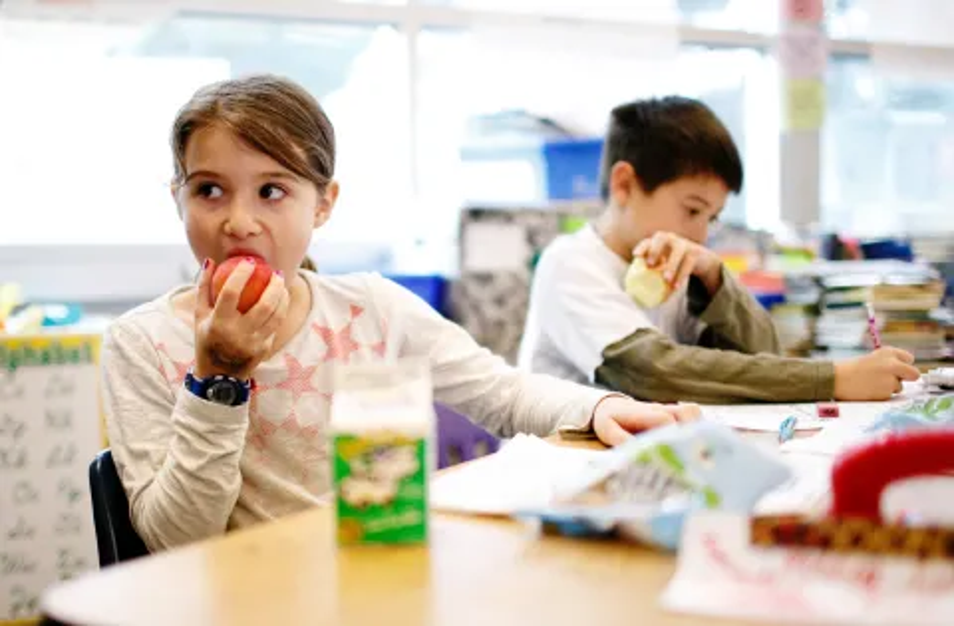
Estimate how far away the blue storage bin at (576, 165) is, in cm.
306.4
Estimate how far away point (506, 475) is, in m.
0.926
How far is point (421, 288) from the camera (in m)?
2.689
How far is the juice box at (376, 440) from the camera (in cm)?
70.4
